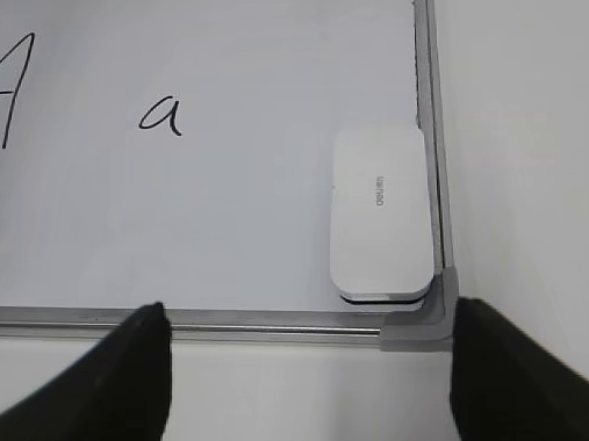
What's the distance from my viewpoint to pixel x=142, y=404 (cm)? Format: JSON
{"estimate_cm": 10.3}
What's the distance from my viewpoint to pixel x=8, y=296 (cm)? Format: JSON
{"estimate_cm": 39.6}
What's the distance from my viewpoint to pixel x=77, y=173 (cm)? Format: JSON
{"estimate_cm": 45.0}
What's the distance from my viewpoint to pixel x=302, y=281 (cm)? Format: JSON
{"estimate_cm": 36.6}
